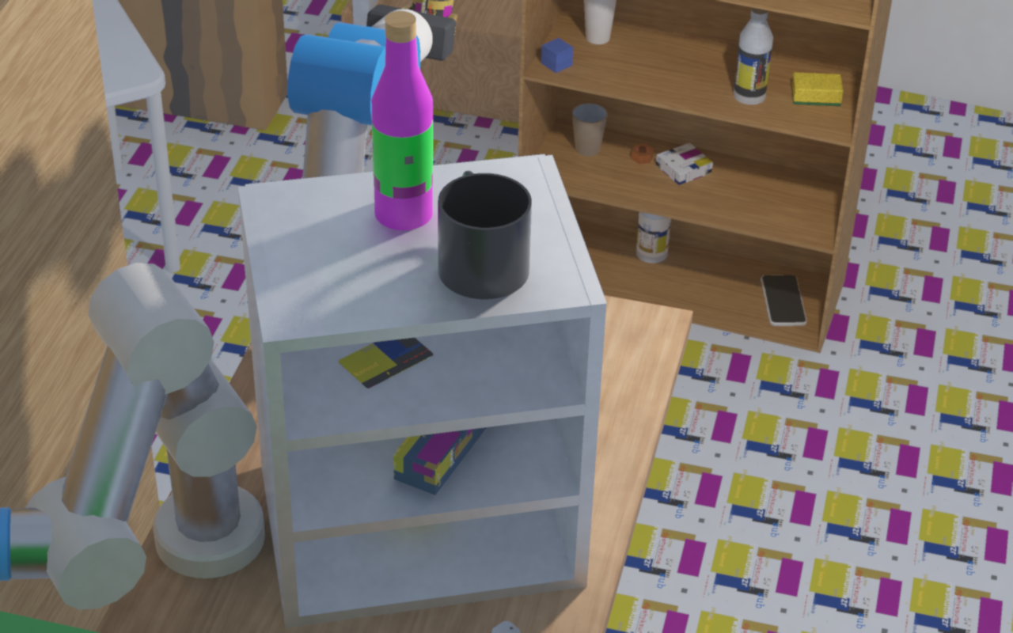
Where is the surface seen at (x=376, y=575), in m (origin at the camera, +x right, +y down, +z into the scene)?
(-0.143, 0.285, 2.185)

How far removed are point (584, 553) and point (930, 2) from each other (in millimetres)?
2602

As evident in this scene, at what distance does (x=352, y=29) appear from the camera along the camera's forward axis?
2.430 meters

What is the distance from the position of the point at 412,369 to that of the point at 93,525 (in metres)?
0.357

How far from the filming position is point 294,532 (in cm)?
205.3

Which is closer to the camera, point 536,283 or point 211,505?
point 536,283

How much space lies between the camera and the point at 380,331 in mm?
1899

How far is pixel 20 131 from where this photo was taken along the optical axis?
7.759ft

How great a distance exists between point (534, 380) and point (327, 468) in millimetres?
255

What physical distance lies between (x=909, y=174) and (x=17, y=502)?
2.402 meters

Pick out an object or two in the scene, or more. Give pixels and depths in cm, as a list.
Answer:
- mug (483,250): 189.5 cm

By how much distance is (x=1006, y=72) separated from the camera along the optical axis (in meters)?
4.469

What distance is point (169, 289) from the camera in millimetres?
1998

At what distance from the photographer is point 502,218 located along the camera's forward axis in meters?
1.975

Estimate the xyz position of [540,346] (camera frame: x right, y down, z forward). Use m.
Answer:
(0.036, 0.031, 2.083)

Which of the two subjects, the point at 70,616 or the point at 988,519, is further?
the point at 988,519

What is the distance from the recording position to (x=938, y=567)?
3458mm

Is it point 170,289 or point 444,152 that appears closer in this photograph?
point 170,289
